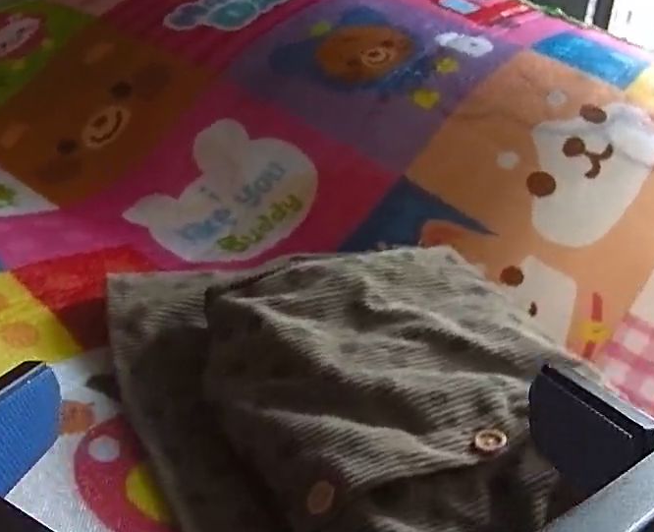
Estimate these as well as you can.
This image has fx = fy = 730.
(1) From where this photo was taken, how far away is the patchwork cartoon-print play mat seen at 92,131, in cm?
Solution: 64.3 cm
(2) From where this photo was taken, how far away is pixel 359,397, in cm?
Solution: 32.6 cm
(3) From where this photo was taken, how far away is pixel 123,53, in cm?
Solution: 68.4 cm
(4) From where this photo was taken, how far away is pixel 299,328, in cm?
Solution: 36.0 cm
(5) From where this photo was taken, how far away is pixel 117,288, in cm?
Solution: 41.4 cm
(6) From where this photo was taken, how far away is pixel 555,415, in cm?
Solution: 12.8 cm
